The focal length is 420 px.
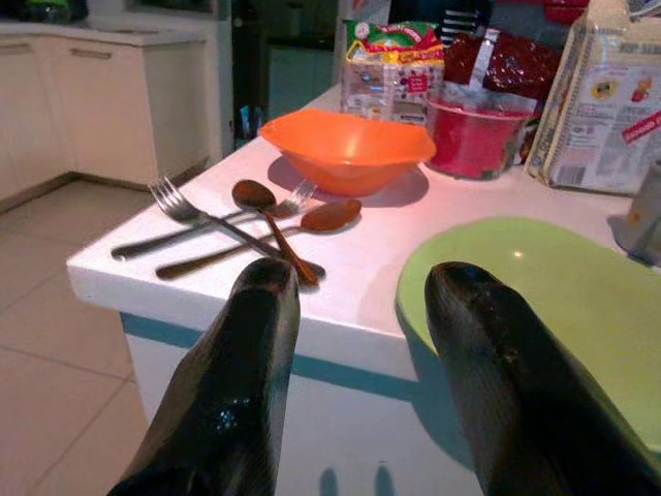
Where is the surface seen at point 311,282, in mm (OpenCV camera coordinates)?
(-15, 26, 290)

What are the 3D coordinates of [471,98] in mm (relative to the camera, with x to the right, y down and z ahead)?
(188, -198, 565)

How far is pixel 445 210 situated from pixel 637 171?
249 mm

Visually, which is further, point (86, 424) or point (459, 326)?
point (86, 424)

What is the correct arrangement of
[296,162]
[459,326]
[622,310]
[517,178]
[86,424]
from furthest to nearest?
[86,424]
[517,178]
[296,162]
[622,310]
[459,326]

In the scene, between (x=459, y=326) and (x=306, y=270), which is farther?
(x=306, y=270)

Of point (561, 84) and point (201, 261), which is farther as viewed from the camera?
point (561, 84)

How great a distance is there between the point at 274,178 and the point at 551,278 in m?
0.290

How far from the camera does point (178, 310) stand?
29.3 centimetres

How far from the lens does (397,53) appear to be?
1.914 ft

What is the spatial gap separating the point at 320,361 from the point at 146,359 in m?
0.159

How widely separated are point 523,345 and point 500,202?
43.3 centimetres

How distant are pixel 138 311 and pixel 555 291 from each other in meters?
0.306

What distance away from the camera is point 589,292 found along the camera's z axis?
0.306m

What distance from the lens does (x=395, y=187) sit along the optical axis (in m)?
0.469

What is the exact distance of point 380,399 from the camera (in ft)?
1.007

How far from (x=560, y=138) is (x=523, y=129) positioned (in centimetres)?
4.2

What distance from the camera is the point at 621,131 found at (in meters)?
0.468

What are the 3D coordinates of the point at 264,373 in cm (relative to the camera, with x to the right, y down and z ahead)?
(-1.0, 2.0, 6.4)

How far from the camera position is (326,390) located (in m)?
0.315

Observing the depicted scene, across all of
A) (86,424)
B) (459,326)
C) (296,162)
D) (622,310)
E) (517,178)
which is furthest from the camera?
(86,424)

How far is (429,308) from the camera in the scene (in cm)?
10.2

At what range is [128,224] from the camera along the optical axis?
349 millimetres
